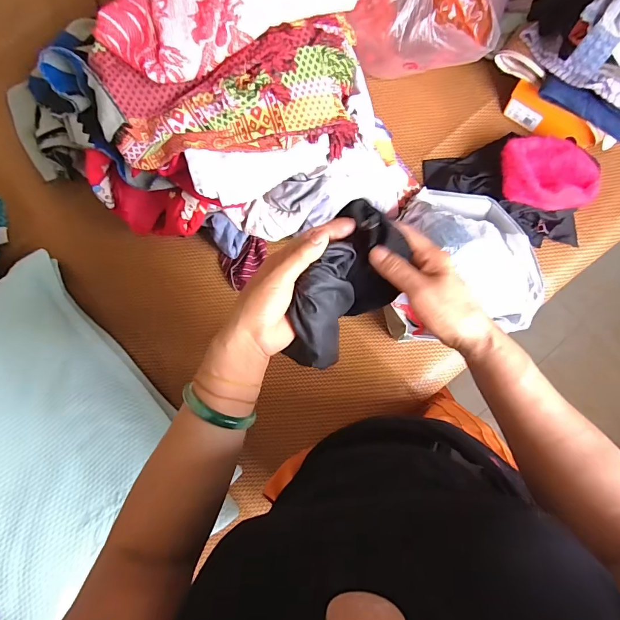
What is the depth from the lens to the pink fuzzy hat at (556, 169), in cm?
79.9
